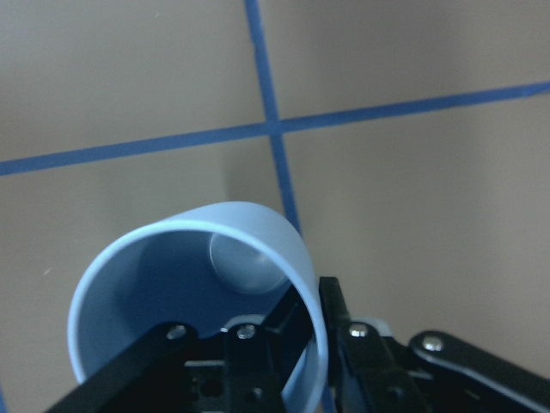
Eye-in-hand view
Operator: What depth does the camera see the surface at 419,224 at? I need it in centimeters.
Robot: 30
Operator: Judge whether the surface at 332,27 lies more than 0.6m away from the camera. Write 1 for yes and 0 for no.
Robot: 0
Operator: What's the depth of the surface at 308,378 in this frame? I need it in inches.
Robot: 5
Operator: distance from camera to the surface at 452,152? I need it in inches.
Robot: 12
